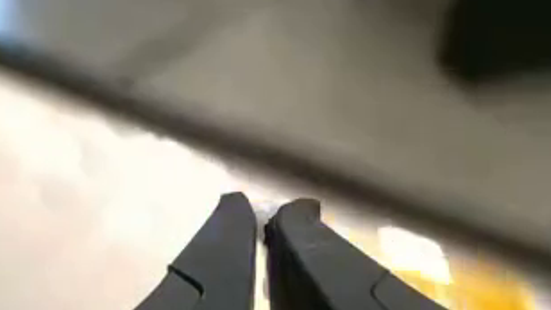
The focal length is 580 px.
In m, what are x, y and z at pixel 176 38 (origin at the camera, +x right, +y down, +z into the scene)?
(-0.437, -0.509, 2.496)

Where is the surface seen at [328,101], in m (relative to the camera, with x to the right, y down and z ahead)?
(0.191, -0.203, 2.201)

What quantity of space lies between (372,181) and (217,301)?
35.3 centimetres

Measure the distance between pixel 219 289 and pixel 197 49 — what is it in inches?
95.79

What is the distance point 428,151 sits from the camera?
2.005 metres

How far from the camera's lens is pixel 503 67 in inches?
90.97

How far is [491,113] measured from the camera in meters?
2.251

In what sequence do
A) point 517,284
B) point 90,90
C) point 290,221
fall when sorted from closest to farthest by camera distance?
point 290,221 < point 517,284 < point 90,90

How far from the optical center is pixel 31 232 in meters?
0.358

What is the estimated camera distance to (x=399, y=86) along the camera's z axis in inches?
92.49

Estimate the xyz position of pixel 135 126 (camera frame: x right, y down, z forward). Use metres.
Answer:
(-0.115, -0.024, 0.464)

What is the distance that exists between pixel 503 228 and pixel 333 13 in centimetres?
260.1

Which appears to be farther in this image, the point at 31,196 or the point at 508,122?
the point at 508,122

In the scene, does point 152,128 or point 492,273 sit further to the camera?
point 152,128

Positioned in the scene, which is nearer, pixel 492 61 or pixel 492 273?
pixel 492 273

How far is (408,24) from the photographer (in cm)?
285.3

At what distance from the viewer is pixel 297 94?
2215 mm

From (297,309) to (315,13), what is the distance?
9.423 feet

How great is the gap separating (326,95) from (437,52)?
677 millimetres

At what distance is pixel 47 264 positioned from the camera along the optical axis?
0.339 metres

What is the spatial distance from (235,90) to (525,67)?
1134 millimetres

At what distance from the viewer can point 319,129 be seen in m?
2.034

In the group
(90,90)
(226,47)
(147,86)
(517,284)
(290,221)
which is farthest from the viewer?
(226,47)
